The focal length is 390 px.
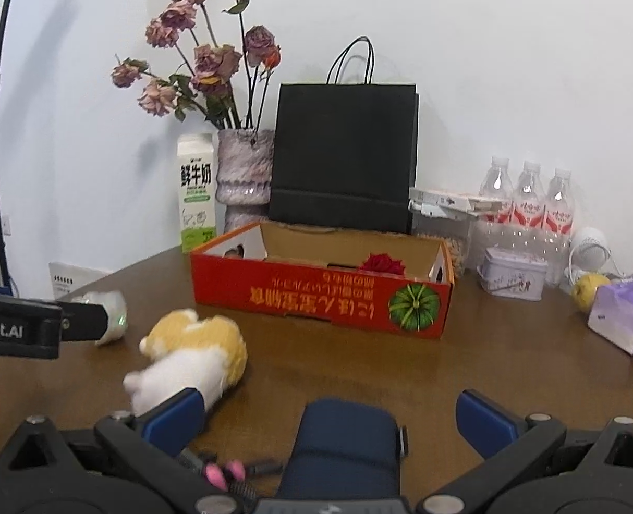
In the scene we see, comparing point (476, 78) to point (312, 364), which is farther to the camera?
point (476, 78)

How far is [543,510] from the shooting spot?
4.4cm

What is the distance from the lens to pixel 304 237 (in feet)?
2.237

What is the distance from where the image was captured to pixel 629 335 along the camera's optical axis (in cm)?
39.1

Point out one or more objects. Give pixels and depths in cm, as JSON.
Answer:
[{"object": "small pink-tipped brush", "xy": [238, 469], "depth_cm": 20.7}, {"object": "tin", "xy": [513, 273], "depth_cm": 57.1}, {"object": "plush toy", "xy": [195, 357], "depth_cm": 28.4}, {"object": "yellow fruit", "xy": [589, 289], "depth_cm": 49.1}]

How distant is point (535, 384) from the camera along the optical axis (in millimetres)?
337

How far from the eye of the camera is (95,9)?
2.895 feet

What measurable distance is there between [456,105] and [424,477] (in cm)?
65.1

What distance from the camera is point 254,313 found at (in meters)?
0.484

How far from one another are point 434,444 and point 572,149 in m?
0.631

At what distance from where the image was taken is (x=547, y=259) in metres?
0.628

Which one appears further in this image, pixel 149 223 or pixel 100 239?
pixel 100 239

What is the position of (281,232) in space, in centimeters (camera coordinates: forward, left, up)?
(69.1, 6.3, 4.4)

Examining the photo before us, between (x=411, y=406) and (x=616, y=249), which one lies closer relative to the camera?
(x=411, y=406)

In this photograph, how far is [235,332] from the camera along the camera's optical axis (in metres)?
0.323

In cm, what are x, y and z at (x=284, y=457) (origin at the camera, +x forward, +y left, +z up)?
(24.9, 2.4, -14.2)

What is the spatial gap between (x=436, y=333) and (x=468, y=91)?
19.15 inches

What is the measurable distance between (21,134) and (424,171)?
1.439 metres
